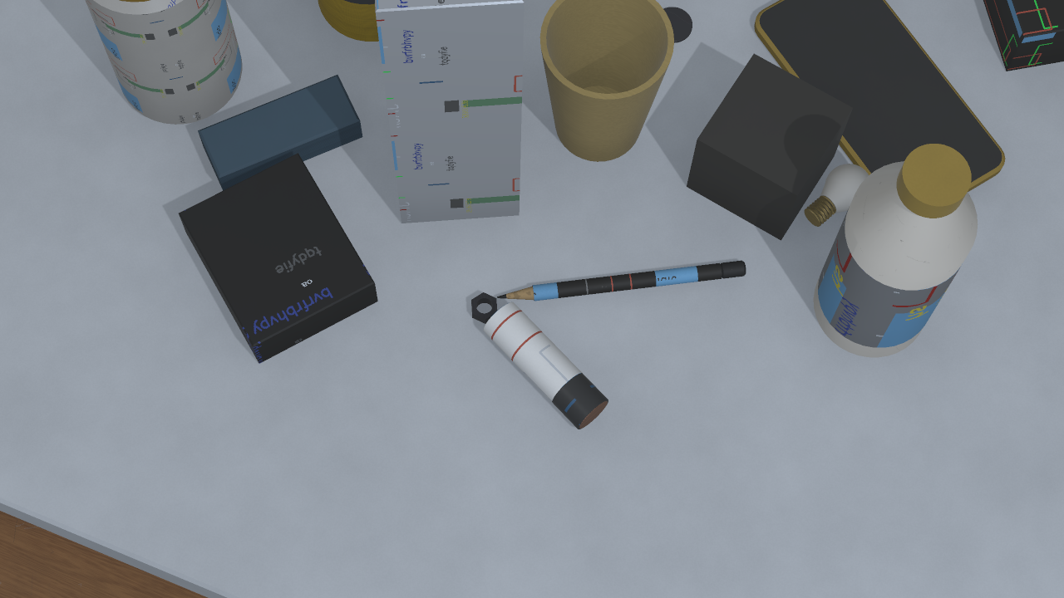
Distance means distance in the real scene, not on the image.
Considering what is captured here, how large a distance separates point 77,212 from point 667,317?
12.18 inches

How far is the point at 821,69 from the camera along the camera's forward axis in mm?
1002

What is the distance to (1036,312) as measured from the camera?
0.963 metres

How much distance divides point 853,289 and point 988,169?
0.461ft

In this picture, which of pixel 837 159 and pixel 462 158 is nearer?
pixel 462 158

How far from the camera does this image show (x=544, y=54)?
2.982ft

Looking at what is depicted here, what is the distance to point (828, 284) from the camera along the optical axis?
36.29 inches

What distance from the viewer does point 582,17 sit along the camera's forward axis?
942 mm

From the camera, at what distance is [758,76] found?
94.5cm

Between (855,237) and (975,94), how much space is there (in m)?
0.193

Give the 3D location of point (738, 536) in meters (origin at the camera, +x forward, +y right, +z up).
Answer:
(0.918, 0.101, -0.116)

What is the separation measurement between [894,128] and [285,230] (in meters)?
0.322

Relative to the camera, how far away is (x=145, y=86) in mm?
950

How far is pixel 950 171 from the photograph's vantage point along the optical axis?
816 millimetres

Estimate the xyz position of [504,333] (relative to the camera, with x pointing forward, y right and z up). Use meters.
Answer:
(0.934, -0.013, -0.017)

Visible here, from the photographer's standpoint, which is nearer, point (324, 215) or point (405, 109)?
point (405, 109)

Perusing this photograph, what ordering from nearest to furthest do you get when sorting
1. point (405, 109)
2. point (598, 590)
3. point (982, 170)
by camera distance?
point (405, 109) → point (598, 590) → point (982, 170)
